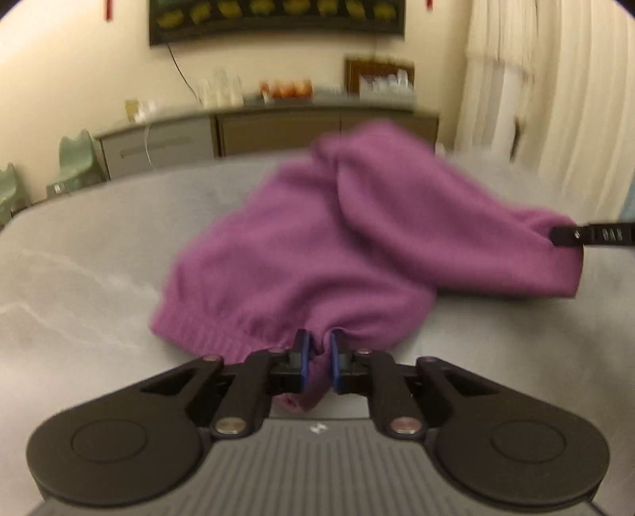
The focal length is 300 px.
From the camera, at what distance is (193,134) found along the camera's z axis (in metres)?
1.197

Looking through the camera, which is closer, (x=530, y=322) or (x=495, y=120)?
(x=530, y=322)

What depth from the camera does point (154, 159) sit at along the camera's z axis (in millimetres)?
1223

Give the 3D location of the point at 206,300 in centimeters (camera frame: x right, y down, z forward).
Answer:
(-7.0, 1.8, 17.1)

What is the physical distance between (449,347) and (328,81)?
1726mm

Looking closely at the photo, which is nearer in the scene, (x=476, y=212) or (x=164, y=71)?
(x=476, y=212)

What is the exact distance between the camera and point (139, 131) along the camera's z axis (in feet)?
3.663

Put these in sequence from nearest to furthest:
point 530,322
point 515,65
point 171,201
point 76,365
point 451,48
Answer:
1. point 76,365
2. point 530,322
3. point 171,201
4. point 515,65
5. point 451,48

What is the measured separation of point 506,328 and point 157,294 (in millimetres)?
283

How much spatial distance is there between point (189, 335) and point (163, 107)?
175.0cm

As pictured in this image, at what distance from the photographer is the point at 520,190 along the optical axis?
17.55 inches

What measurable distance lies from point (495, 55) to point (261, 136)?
1380mm

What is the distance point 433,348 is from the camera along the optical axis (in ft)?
0.612

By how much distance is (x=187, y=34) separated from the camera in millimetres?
1040

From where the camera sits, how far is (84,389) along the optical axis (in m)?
0.140

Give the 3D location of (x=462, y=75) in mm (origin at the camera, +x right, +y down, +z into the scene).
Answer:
(972, -1335, 1511)

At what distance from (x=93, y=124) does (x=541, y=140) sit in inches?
108.46

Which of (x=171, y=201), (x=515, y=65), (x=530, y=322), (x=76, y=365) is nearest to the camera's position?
(x=76, y=365)

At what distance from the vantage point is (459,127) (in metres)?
1.568

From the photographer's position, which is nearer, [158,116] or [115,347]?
[115,347]

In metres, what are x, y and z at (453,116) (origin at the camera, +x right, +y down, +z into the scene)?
(0.930, -1.077, 1.711)

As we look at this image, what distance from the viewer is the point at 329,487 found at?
4.5cm

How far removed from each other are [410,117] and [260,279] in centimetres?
147.7
